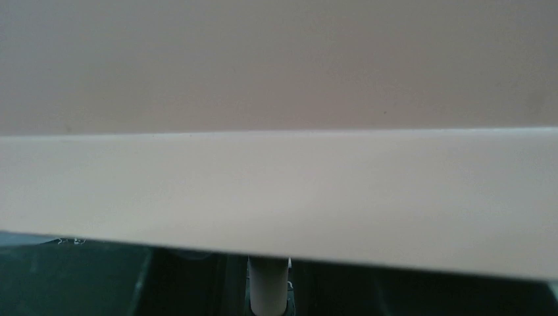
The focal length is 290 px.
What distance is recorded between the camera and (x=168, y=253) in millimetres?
34

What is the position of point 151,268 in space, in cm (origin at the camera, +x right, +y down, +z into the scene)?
(-1.4, 1.2, 3.2)

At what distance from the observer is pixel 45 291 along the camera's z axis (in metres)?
0.030

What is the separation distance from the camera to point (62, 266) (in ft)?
0.105

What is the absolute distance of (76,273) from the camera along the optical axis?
0.031 metres

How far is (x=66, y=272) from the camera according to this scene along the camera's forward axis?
0.104 ft

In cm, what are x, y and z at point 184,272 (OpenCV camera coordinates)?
(-1.0, 1.2, 3.1)

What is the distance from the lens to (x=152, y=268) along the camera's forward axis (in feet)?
0.105

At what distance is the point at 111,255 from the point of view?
3.3cm

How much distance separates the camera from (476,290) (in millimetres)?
31

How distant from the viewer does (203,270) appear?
0.034 meters
